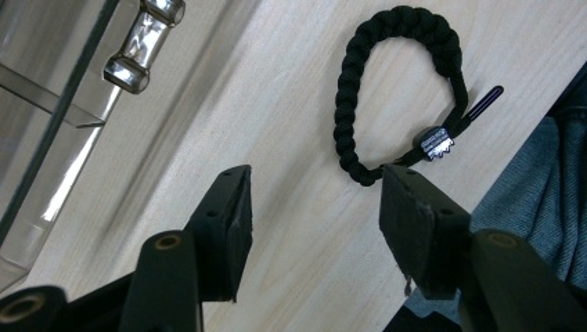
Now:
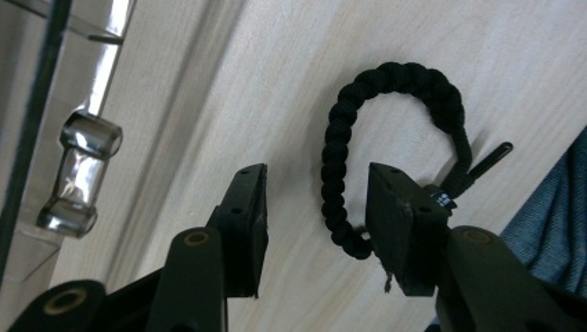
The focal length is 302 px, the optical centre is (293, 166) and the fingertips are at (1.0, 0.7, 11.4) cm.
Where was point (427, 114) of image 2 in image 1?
[429, 60]
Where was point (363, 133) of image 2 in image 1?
[374, 72]
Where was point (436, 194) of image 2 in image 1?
[437, 136]
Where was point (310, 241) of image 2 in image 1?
[319, 173]
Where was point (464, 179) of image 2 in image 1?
[461, 122]
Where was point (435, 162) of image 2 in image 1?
[435, 106]
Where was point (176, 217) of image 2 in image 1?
[201, 137]
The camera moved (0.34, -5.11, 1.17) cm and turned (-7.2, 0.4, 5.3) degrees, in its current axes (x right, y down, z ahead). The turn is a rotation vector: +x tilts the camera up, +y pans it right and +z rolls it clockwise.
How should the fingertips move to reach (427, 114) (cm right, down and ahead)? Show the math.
Match in image 1: (429, 60)
Lens distortion: small
Without the rotation = (429, 60) rotated by (7.2, -0.4, -5.3) degrees = (421, 3)
Parallax in y = 3 - 114 = -111 px
Pixels from centre = 3 - 166 = -163 px
Depth = (focal length · move down - pixels from centre · move ahead) / parallax = (302 · (-5.11) - (-163) · 1.17) / (-111) = (-1543.22 - (-190.71)) / (-111) = -1352.51 / (-111) = 12.2 cm
Right of the camera = (x - centre x) · depth / focal length = (427 - 293) · 12.2 / 302 = 5.4 cm
Down from the camera = (y - centre y) · depth / focal length = (114 - 166) · 12.2 / 302 = -2.1 cm
Offset = (right, down, depth) - fingertips = (5.4, -2.1, 12.2) - (1.0, 0.7, 11.4) = (4.4, -2.8, 0.8) cm
Would closing now pinch that exact spot? no
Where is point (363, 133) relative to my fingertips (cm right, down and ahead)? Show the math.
Match in image 1: (374, 72)
Lens distortion: small
Without the rotation = (374, 72) rotated by (7.2, -0.4, -5.3) degrees = (365, 21)
Parallax in y = 21 - 133 = -112 px
Pixels from centre = 21 - 166 = -145 px
Depth = (focal length · move down - pixels from centre · move ahead) / parallax = (302 · (-5.11) - (-145) · 1.17) / (-112) = (-1543.22 - (-169.65)) / (-112) = -1373.57 / (-112) = 12.3 cm
Right of the camera = (x - centre x) · depth / focal length = (363 - 293) · 12.3 / 302 = 2.9 cm
Down from the camera = (y - centre y) · depth / focal length = (133 - 166) · 12.3 / 302 = -1.3 cm
Offset = (right, down, depth) - fingertips = (2.9, -1.3, 12.3) - (1.0, 0.7, 11.4) = (1.9, -2.0, 0.9) cm
Would closing now pinch that exact spot? maybe
